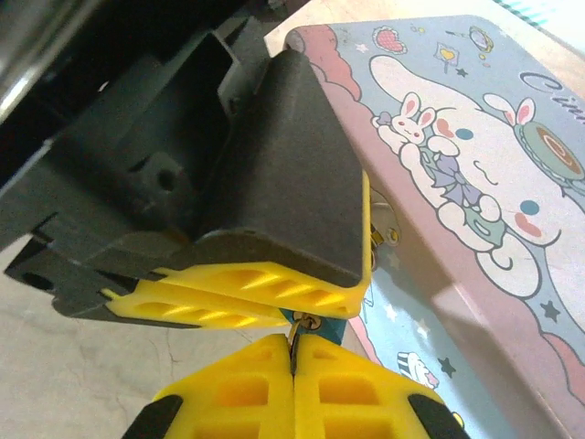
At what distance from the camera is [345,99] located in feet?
0.41

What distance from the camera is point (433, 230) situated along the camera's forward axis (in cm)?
10.4

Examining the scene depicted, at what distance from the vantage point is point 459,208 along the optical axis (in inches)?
4.36

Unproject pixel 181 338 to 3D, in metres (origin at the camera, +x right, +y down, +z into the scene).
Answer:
(-0.043, 0.048, 0.144)

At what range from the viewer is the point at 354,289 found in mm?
72

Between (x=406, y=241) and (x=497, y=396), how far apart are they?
1.86 inches

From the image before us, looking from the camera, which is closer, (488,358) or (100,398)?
(488,358)

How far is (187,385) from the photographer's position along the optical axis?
0.223 ft

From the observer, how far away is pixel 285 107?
0.06 metres

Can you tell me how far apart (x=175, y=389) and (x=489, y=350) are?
79mm

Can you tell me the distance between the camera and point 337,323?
0.337 ft

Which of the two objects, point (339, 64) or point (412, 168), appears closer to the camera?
point (412, 168)

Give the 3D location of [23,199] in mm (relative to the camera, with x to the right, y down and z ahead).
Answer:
(-29, -2, 39)

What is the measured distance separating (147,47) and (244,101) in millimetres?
22

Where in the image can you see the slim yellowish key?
(292, 331)

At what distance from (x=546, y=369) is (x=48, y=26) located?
0.388 ft

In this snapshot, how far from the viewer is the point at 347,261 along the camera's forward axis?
0.06m
